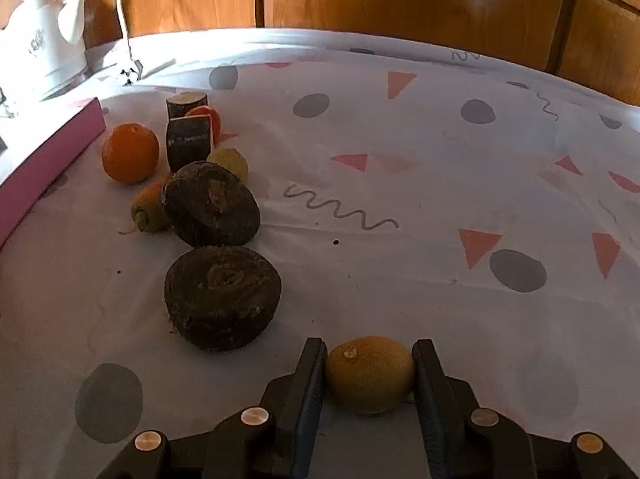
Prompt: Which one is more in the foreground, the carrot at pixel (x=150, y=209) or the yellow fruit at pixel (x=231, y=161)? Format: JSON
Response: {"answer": "carrot"}

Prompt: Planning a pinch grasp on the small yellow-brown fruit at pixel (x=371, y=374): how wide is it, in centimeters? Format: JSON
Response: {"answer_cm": 2.7}

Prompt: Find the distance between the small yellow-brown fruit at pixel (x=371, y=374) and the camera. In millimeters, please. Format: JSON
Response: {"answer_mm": 102}

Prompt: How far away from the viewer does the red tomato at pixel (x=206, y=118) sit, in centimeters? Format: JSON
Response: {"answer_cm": 18.8}

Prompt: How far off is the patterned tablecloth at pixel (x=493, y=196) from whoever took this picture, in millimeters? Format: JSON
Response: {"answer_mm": 210}

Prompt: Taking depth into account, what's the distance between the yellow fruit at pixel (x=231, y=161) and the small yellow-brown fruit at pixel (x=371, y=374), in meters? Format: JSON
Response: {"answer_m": 0.137}

